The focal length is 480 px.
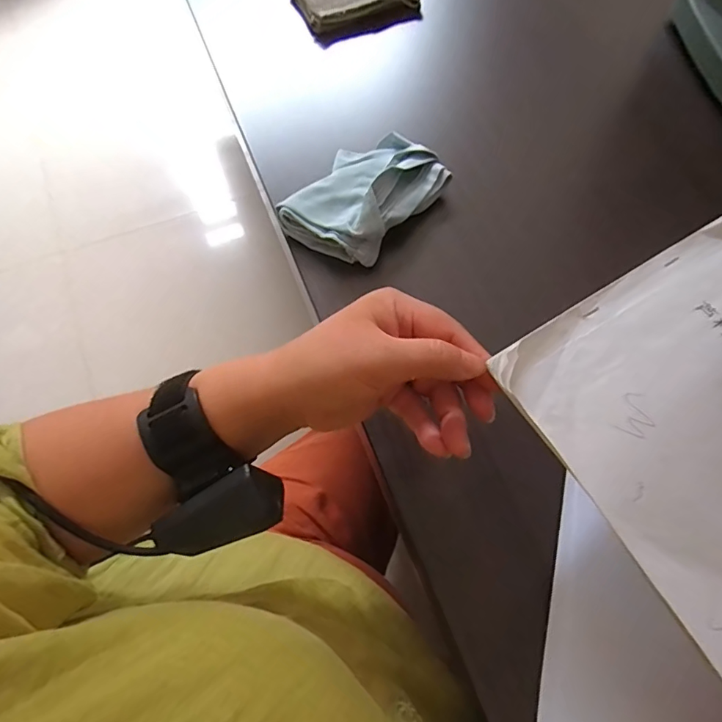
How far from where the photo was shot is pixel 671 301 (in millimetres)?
283

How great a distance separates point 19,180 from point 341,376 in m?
1.578

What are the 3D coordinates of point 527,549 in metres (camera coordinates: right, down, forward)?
(0.110, 0.125, 0.316)

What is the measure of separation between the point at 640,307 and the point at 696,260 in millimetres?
57

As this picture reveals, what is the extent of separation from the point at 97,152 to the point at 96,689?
5.602ft

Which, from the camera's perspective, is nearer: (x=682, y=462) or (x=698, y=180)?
(x=682, y=462)

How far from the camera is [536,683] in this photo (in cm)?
28.9

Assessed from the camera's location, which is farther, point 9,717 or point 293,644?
point 293,644

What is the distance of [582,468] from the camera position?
0.779 feet

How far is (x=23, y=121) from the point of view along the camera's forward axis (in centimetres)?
142.7

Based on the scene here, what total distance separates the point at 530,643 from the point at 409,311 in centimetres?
22.2

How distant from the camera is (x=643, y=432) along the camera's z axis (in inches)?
9.70

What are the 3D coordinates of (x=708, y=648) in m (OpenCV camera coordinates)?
(0.158, 0.131, 0.217)

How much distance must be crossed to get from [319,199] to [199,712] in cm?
33.1

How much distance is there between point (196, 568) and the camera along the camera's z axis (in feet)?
1.282

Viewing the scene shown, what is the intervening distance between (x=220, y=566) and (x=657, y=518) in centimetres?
31.6

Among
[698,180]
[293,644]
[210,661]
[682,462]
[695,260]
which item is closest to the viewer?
[210,661]

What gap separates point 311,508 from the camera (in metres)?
0.508

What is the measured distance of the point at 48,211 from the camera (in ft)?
4.540

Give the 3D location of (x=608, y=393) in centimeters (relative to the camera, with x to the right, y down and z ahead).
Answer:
(13.3, 1.8, 25.6)

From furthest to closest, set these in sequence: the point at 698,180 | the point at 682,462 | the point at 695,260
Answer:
the point at 698,180, the point at 695,260, the point at 682,462

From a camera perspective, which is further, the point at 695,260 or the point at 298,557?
the point at 298,557

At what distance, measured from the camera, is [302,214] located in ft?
1.244
